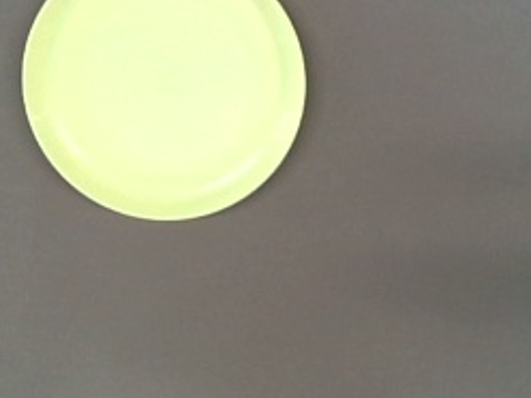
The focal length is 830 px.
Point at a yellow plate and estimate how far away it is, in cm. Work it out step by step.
Location: (165, 78)
Edge pixels: (22, 81), (307, 81)
Size in the image = 307 - 22 = 285 px
Real size: about 18.8 cm
Distance = focal length * real size / size in the image = 830 * 18.8 / 285 = 54.8 cm
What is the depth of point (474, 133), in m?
0.57
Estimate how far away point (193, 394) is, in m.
0.61
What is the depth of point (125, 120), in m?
0.56
